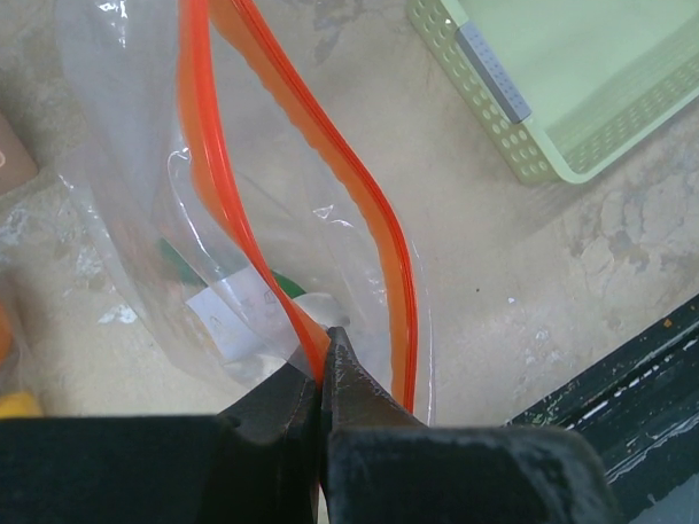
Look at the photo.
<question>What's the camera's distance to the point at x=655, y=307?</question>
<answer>Roughly 42.8 cm.</answer>
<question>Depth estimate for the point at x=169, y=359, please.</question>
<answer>Roughly 36.5 cm.</answer>
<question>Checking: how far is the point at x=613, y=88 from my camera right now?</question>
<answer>Roughly 41.5 cm.</answer>
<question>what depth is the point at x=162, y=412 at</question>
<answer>Roughly 36.7 cm.</answer>
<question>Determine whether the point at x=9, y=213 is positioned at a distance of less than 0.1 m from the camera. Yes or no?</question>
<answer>No.</answer>
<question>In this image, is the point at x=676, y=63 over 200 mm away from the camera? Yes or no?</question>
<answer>Yes.</answer>
